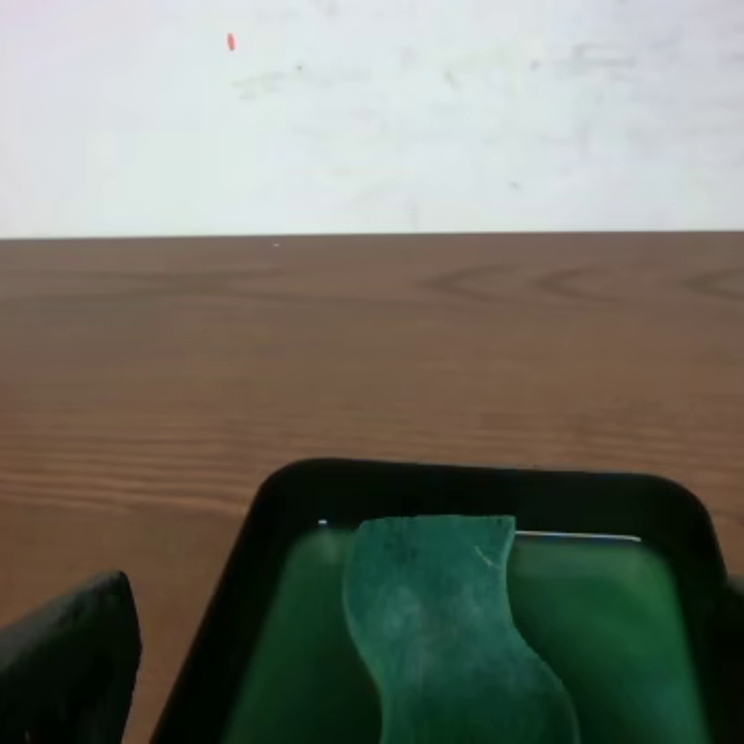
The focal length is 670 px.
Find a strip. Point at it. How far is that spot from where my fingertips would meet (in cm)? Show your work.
Where the fingertips would meet: pixel (413, 611), depth ≈ 9.5 cm
Strip: pixel (439, 621), depth ≈ 24.3 cm
Ahead = object depth - fingertip depth = 24.3 - 9.5 = 14.8 cm
Right of the fingertips ≈ 0.8 cm
Down from the fingertips ≈ 5.6 cm
Straight-line distance = sqrt(ahead^2 + right^2 + down^2) = sqrt(14.8^2 + 0.8^2 + 5.6^2) = 15.8 cm
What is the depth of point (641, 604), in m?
0.276
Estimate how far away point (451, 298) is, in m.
0.503
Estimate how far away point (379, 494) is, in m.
0.303
